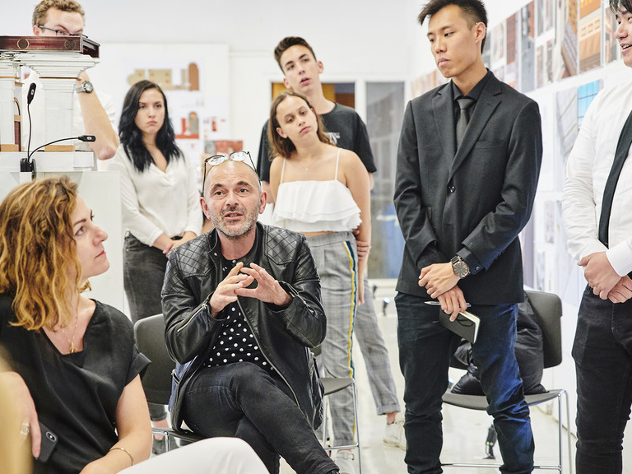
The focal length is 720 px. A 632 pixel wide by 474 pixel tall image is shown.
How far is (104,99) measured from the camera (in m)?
3.44

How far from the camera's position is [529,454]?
2.48 m

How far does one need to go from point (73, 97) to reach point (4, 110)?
276 mm

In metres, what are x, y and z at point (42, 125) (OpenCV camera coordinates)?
(-1.09, -0.44, 2.91)

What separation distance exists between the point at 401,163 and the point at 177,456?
4.72 ft

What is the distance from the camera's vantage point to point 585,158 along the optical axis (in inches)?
94.8

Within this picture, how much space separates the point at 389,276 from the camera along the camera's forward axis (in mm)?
9069

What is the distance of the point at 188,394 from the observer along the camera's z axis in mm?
2303

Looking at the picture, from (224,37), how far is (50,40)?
243 inches

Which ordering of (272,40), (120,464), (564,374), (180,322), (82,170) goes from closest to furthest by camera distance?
(120,464)
(180,322)
(82,170)
(564,374)
(272,40)

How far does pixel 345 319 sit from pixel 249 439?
1053 mm

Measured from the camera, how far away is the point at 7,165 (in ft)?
8.98

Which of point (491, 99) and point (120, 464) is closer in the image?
point (120, 464)

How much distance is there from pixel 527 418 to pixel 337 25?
7.04m

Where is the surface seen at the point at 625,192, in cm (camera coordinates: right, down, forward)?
(95, -14, 219)

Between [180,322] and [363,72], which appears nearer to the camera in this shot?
[180,322]

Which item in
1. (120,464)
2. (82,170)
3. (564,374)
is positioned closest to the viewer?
(120,464)

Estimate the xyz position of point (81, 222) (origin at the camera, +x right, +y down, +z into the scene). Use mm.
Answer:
(-589, -36, 1828)

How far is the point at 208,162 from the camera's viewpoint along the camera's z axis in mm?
2560

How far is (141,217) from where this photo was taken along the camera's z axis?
134 inches

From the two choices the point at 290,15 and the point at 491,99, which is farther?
the point at 290,15

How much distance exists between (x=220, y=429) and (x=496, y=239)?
1.08 meters

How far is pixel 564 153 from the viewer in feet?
12.5
